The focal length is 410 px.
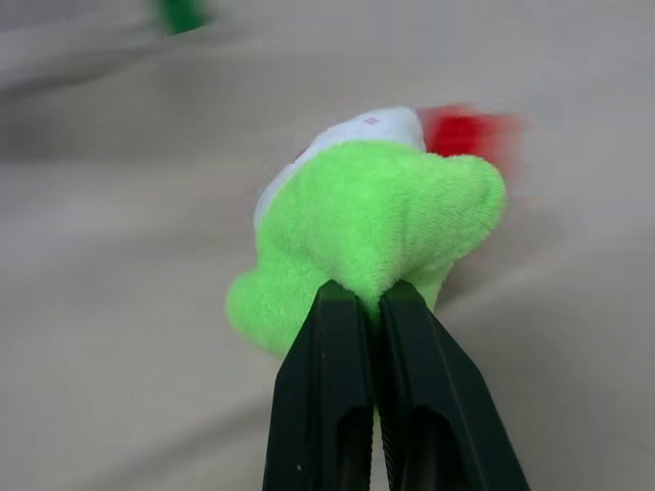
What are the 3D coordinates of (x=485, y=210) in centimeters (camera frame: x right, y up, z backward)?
(3.9, 0.9, -9.9)

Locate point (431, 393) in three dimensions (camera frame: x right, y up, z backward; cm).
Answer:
(1.6, -2.2, -6.1)

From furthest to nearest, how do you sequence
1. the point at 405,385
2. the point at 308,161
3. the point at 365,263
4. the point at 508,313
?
the point at 508,313
the point at 308,161
the point at 365,263
the point at 405,385

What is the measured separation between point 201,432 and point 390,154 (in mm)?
97

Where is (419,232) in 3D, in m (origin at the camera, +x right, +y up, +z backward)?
(0.021, 0.003, -0.089)

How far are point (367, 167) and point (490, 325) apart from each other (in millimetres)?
76

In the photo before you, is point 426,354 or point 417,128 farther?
point 417,128

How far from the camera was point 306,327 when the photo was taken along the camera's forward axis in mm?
76

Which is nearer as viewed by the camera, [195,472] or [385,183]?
[385,183]

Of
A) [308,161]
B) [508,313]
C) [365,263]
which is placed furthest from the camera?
[508,313]

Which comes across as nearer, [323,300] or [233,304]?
[323,300]

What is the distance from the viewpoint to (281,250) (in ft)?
0.372

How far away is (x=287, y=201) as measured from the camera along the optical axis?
111 mm

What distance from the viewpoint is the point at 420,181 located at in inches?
3.58

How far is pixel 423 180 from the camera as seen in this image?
91mm

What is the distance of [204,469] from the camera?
117mm

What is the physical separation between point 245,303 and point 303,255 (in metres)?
0.028

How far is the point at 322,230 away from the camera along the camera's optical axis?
3.72 inches

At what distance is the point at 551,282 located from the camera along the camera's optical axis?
5.69 inches

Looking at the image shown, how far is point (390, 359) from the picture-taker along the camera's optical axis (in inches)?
2.68

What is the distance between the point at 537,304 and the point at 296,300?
0.282 feet

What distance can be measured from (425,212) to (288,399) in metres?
0.049

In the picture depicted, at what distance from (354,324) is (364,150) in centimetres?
4.8
